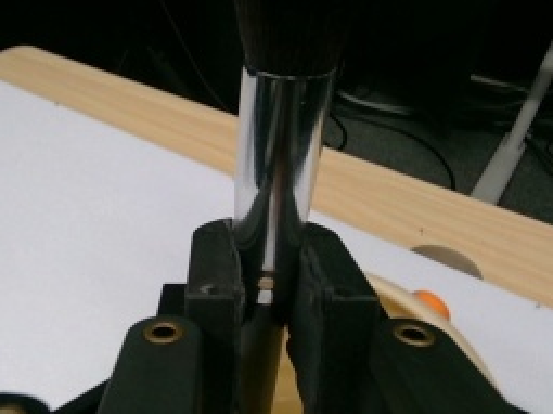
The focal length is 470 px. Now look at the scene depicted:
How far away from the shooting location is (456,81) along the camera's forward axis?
1508mm

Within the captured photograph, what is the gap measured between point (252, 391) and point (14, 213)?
26.9cm

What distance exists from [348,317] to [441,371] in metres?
0.015

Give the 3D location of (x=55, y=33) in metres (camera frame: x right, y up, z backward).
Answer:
(-0.528, 0.416, -1.077)

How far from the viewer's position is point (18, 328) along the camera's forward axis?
23.7 centimetres

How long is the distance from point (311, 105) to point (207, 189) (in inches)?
10.29

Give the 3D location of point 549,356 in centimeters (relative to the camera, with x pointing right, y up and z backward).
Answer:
(13.1, -7.3, -24.4)

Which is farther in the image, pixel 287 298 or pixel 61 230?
pixel 61 230

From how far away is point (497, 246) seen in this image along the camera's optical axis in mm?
318

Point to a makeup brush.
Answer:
(276, 180)

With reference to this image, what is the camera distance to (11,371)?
218mm

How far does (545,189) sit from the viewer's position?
4.724ft

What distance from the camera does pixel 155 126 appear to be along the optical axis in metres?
0.417

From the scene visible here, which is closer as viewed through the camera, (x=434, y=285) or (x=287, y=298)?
(x=287, y=298)

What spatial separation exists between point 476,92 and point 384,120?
349 mm

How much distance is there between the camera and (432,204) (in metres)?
0.348

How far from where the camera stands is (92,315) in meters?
0.246

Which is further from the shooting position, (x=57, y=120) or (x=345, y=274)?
(x=57, y=120)
